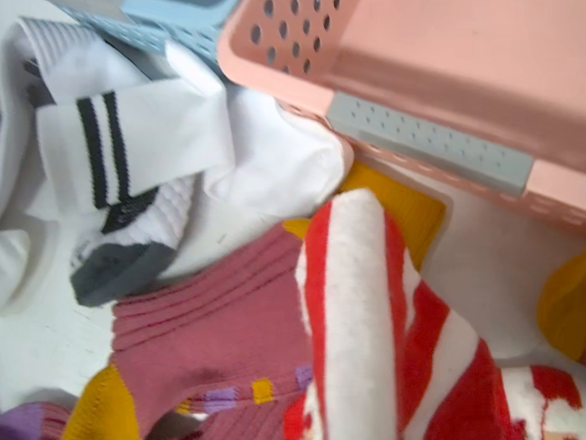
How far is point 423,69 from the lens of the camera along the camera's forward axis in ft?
0.755

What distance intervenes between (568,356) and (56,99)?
342 millimetres

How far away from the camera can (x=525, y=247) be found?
0.626ft

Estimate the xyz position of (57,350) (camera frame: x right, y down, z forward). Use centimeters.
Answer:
(-14.8, 7.8, 29.0)

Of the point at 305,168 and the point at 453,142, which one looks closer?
the point at 453,142

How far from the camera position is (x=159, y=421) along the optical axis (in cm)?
24.1

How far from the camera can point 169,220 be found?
0.805ft

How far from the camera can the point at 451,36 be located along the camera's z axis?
0.227m

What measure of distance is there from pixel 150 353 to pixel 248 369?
5.9 centimetres

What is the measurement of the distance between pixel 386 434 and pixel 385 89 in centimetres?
20.7

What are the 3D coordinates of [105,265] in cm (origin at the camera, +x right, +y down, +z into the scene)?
(-10.5, 2.4, 25.4)

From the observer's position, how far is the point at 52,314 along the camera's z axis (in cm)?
29.9

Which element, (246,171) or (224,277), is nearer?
(224,277)

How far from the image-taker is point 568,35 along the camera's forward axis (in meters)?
0.200

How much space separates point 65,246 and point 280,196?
6.43 inches

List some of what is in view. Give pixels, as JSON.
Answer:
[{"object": "red sock", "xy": [354, 278]}]

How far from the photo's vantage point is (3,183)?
0.312m

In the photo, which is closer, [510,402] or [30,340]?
[510,402]
